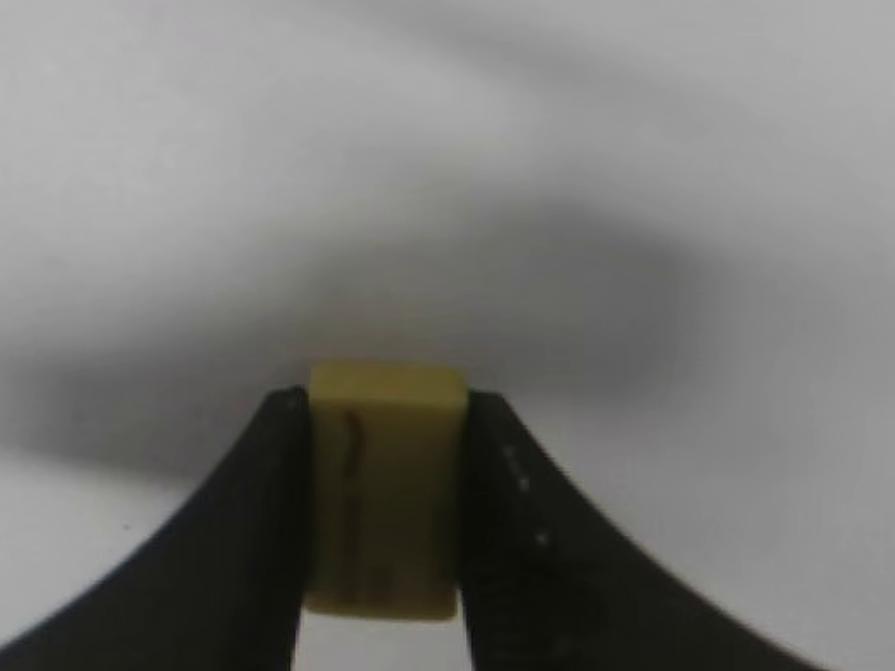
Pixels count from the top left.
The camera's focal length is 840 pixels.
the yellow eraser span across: 1.8 cm.
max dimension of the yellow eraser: 3.3 cm.
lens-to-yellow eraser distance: 10.7 cm.
